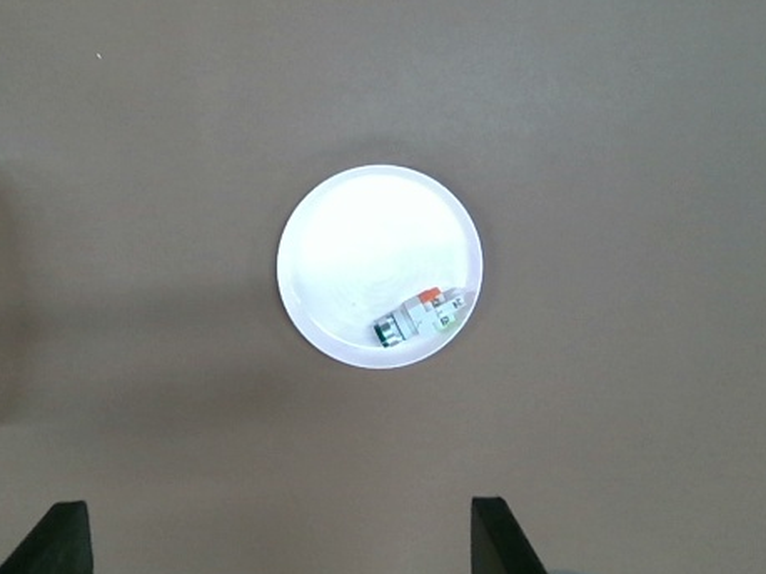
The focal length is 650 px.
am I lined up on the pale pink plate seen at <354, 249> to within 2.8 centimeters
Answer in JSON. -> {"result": false}
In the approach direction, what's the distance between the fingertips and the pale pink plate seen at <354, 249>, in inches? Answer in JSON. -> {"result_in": 16.4}
